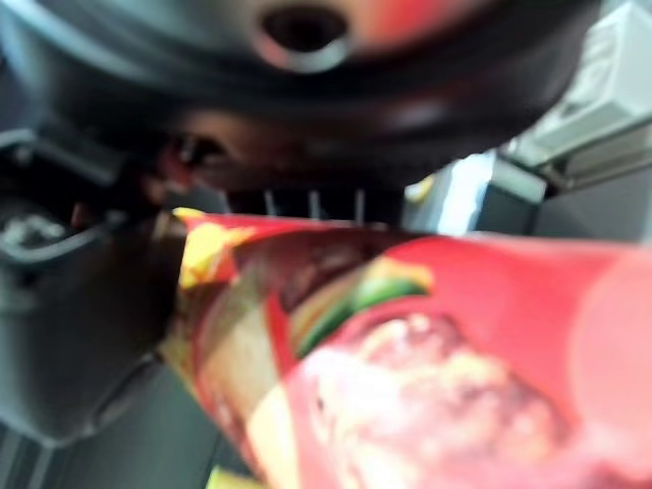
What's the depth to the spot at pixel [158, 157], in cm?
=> 7.6cm or so.
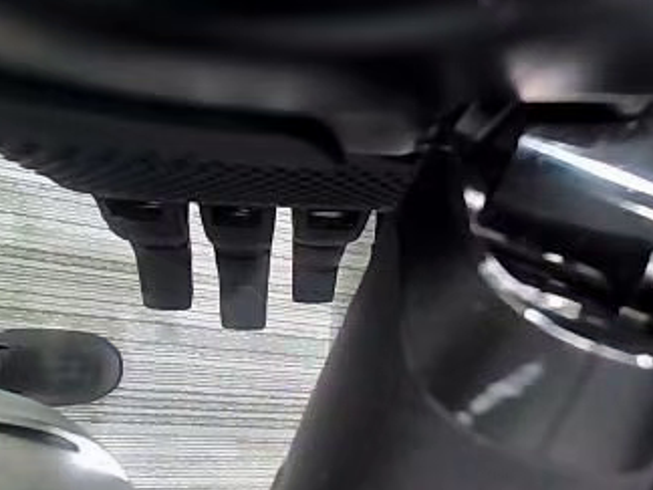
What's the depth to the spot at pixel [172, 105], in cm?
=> 6.3cm or so.
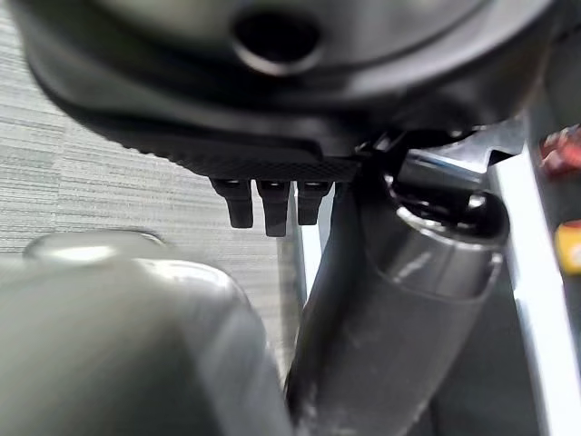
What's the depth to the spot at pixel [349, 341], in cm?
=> 9.0cm or so.
